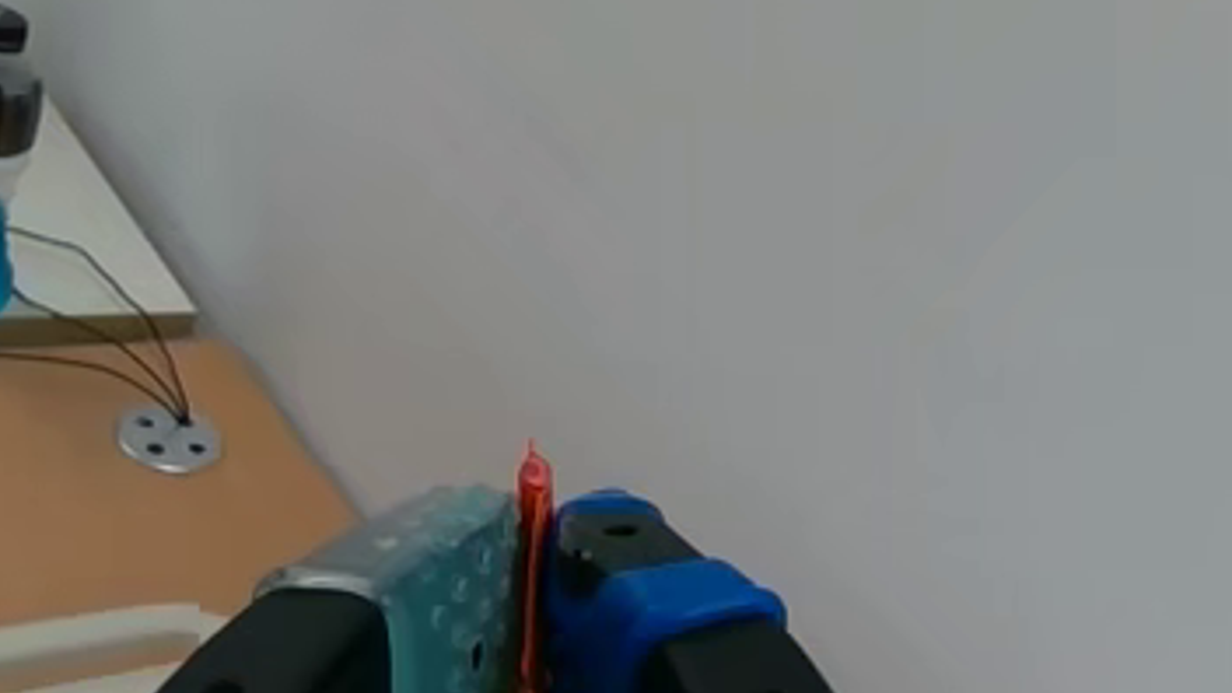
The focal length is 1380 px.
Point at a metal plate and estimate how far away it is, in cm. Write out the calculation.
Location: (162, 442)
Edge pixels: (121, 427), (219, 455)
Apparent size = √((219 - 121)² + (455 - 427)²) = 102 px
Physical size ≈ 7.1 cm
Distance = focal length · physical size / apparent size = 1380 · 7.1 / 102 = 96.1 cm
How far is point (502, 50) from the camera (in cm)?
83.0
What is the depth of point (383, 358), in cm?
96.8
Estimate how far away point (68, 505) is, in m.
0.908
